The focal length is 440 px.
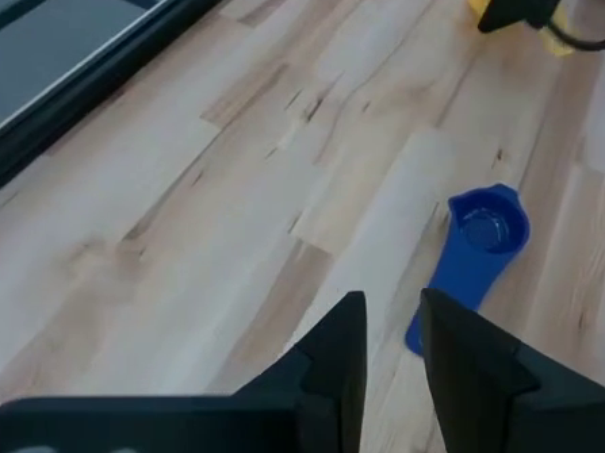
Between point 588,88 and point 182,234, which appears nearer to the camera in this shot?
point 182,234

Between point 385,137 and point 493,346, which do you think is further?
point 385,137

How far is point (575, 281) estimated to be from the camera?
0.29 m

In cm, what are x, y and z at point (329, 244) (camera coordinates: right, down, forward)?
(2.0, 1.2, 30.5)

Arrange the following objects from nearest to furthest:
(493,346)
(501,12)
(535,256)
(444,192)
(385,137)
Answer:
(493,346), (535,256), (444,192), (385,137), (501,12)

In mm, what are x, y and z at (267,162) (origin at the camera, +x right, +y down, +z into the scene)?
(-26, -48, 340)

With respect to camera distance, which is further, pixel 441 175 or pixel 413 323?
pixel 441 175

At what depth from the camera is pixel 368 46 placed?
16.22 inches

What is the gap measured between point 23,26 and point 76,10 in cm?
18.4

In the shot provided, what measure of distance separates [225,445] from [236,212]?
284 millimetres

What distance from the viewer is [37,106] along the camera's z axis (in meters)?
0.34

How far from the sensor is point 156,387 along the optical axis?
25.8 cm

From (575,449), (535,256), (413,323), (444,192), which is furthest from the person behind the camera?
(444,192)

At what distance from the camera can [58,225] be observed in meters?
0.31

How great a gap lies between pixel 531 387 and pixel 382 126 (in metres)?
0.32

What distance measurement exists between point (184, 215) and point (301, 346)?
0.841 ft

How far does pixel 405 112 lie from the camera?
0.37 m

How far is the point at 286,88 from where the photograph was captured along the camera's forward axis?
1.252 feet

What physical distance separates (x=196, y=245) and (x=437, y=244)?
0.547 feet

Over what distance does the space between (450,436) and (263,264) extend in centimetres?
22.3

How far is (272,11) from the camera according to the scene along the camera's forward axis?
1.426ft

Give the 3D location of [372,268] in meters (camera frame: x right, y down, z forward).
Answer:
(0.048, 0.029, 0.295)

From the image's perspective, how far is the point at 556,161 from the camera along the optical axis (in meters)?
0.34
